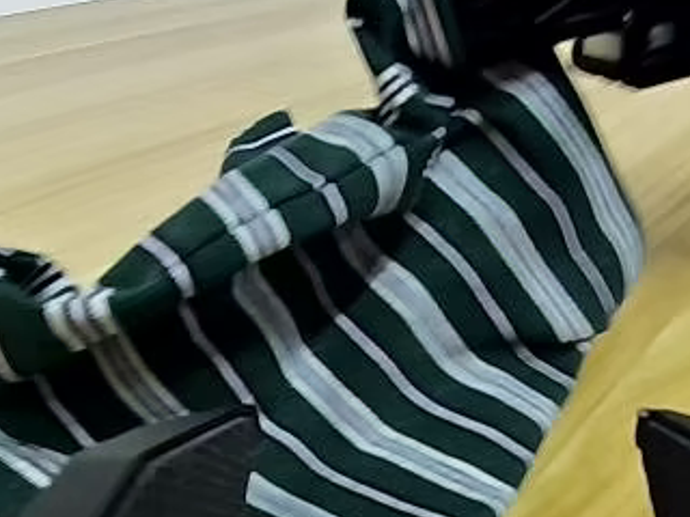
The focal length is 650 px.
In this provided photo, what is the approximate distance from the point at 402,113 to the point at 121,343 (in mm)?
105

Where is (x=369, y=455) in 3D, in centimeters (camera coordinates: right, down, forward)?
(0.7, 5.6, 18.0)

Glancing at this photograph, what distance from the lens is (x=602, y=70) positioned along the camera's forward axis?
22.3cm

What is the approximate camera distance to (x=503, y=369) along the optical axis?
0.684ft

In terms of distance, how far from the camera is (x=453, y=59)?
20.6 centimetres

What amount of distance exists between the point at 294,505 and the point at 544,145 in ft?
0.450

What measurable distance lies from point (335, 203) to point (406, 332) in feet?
0.167

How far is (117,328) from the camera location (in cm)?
17.4

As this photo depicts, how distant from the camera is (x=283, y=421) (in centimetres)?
19.2

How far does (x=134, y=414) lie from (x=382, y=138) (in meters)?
0.108

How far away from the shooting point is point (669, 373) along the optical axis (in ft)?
0.710

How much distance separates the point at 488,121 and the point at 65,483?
174 mm

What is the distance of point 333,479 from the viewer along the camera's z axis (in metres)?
0.173

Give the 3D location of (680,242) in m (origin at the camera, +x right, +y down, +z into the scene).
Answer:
(0.158, -0.008, 0.297)

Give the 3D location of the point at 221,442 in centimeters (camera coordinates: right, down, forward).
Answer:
(-1.7, 2.5, 8.8)

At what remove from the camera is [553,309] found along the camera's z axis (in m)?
0.217

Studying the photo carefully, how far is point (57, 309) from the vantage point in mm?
172

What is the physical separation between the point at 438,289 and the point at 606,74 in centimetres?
9.3
